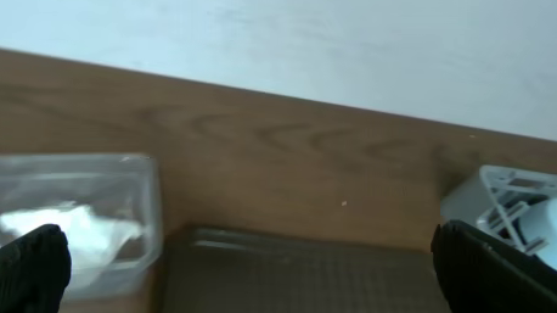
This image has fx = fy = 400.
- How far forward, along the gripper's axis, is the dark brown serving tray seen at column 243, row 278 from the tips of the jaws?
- 270 millimeters
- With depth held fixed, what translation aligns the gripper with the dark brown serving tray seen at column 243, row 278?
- left by 6 millimeters; down by 333 millimeters
